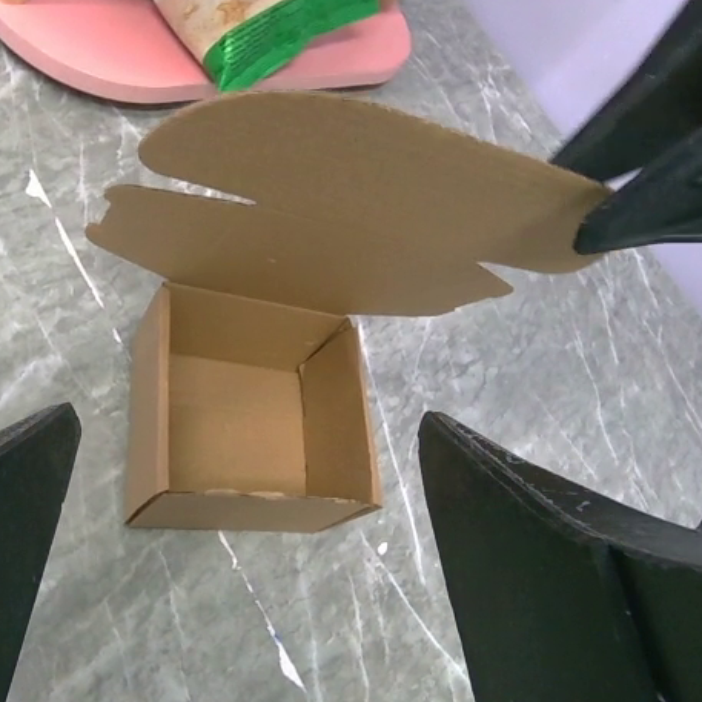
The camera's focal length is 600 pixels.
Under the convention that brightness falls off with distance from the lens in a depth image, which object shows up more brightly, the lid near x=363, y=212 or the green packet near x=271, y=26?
The lid
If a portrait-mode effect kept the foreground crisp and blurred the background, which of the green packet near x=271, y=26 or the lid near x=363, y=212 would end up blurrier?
The green packet
